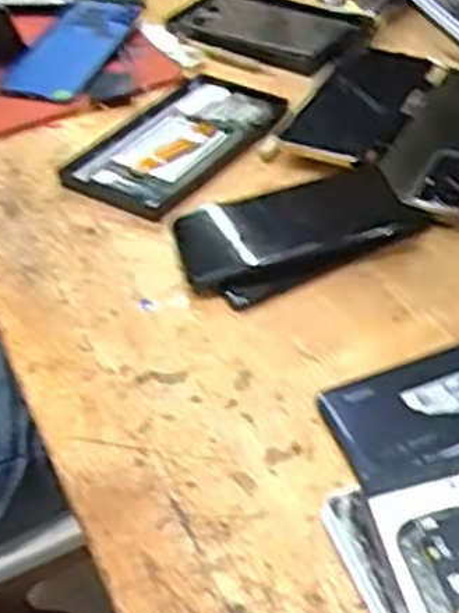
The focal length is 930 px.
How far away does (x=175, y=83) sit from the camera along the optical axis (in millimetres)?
809

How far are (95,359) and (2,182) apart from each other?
0.228 meters

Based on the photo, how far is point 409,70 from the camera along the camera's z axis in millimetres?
763

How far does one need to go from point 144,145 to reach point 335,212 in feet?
0.573

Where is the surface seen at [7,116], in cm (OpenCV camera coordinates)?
(-17.9, -15.5, 79.3)

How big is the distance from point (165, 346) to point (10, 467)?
10.04 inches

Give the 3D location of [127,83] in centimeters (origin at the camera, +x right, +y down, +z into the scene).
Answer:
(-8.5, -18.9, 81.0)

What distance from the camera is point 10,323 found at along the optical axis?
616mm

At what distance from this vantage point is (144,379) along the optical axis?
1.863ft

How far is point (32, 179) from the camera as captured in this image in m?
0.729

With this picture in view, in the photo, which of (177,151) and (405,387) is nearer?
(405,387)

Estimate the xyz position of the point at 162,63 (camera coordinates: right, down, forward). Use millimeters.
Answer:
(-58, -214, 838)

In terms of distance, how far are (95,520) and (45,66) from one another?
0.469 m

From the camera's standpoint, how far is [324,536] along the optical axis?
0.473m

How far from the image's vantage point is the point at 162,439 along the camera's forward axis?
0.531 meters

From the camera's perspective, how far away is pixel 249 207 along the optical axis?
66.0cm

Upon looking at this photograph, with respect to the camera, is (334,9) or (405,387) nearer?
(405,387)

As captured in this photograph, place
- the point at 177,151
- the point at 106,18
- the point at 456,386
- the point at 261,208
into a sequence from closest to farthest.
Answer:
the point at 456,386 → the point at 261,208 → the point at 177,151 → the point at 106,18

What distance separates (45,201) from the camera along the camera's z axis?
0.707 meters

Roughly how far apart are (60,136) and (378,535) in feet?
1.555

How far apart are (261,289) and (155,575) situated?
0.699 feet

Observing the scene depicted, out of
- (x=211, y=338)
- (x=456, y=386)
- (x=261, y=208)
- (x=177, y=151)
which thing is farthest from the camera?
(x=177, y=151)

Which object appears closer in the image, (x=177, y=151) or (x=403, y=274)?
(x=403, y=274)
